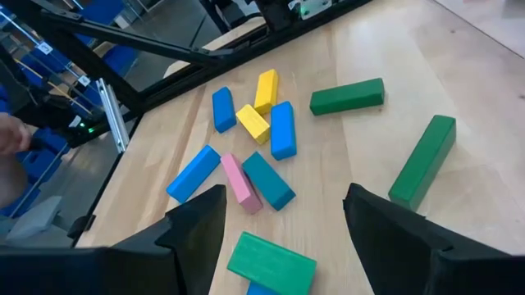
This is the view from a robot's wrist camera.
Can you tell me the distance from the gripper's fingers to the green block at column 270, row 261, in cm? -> 10.3 centimetres, roughly.
